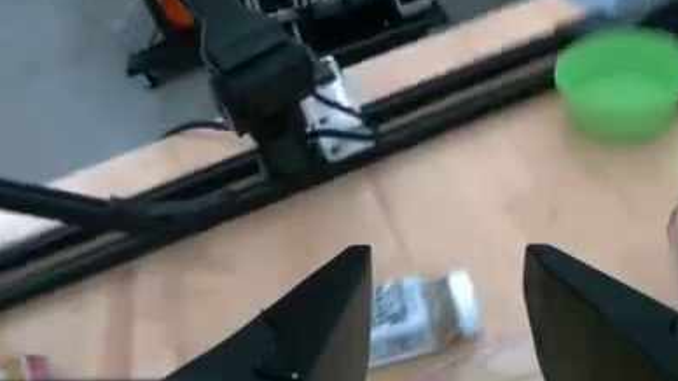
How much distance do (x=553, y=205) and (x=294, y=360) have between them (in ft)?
1.435

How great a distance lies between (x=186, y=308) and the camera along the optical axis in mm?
490

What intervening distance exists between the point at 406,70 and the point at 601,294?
589 millimetres

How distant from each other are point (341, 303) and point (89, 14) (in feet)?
11.824

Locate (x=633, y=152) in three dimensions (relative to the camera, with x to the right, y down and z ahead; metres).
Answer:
(0.261, -0.033, 0.473)

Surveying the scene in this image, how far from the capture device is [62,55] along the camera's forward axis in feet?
9.681

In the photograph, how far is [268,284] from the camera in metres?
0.485

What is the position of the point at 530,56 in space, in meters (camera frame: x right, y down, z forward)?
(0.207, -0.144, 0.585)

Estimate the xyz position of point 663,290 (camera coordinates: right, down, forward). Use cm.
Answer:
(22.9, 7.1, 37.9)

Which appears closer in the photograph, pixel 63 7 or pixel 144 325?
pixel 144 325

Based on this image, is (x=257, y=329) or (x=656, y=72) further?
(x=656, y=72)

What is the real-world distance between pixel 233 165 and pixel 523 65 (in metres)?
0.322

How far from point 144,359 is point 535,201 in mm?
344

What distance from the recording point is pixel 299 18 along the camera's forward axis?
2.084 metres

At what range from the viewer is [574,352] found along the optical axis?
81mm

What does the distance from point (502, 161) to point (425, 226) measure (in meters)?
0.100

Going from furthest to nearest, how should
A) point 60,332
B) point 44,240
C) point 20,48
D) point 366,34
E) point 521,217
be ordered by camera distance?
point 20,48 > point 366,34 > point 44,240 > point 60,332 > point 521,217

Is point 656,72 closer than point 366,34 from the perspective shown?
Yes

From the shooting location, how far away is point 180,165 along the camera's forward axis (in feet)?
2.059

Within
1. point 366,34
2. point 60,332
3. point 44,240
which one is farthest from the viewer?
point 366,34

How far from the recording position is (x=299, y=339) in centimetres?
6.8

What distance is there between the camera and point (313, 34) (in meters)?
2.138

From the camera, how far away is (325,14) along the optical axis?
210.7 cm
